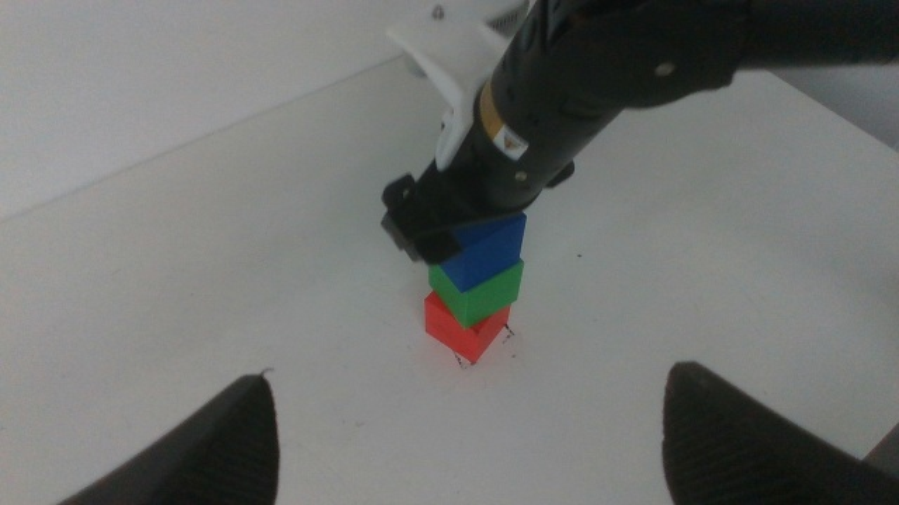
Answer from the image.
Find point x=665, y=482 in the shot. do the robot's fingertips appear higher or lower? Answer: higher
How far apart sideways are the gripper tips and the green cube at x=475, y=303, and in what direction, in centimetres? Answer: right: 1.5 cm
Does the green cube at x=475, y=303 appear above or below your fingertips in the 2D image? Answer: above
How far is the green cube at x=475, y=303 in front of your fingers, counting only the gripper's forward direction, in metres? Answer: about 0.315 m
